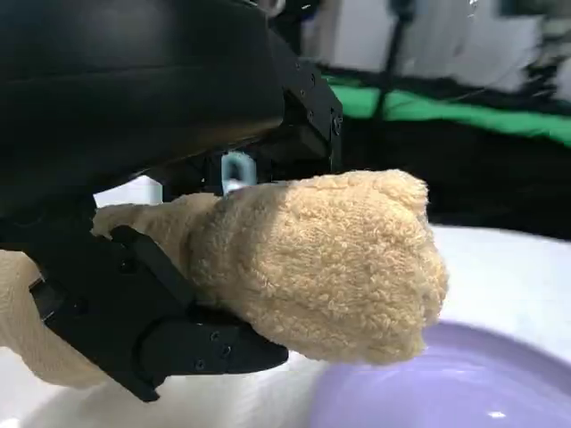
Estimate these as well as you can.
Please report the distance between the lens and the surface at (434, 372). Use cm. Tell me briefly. I'd estimate 23.1 centimetres.
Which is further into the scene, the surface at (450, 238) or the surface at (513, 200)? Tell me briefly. The surface at (513, 200) lies farther out.
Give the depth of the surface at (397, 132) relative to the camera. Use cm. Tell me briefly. The surface at (397, 132) sits about 73.7 centimetres away.
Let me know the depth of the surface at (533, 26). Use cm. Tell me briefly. Looks like 111.9 centimetres.
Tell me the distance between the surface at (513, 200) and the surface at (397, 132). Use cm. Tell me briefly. Around 26.7 centimetres.
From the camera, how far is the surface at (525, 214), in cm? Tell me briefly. 69.5 centimetres or so.
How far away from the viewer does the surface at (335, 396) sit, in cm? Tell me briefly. It's about 20.2 centimetres away.
